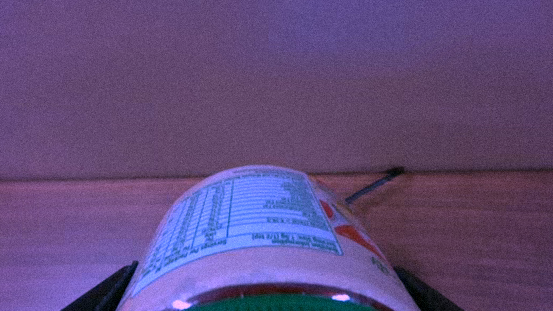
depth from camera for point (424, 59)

232 mm

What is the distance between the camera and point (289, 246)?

67 mm

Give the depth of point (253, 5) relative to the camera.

203 mm

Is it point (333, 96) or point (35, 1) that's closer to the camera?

point (35, 1)

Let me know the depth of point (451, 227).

316 mm

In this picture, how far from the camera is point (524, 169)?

339 mm

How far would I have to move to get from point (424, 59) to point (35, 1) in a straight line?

249 mm

